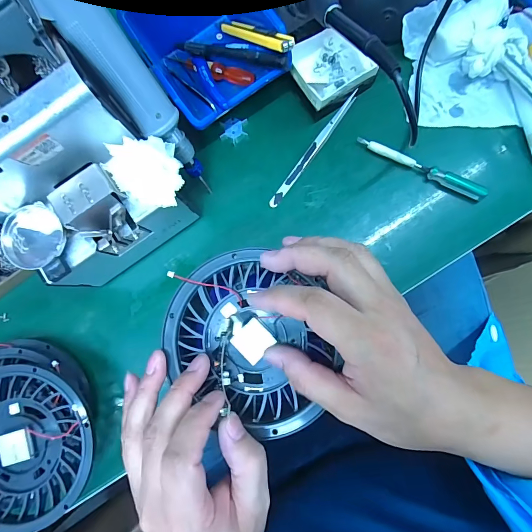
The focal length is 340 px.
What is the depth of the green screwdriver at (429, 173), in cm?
32.1
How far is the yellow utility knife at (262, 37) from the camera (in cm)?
30.4
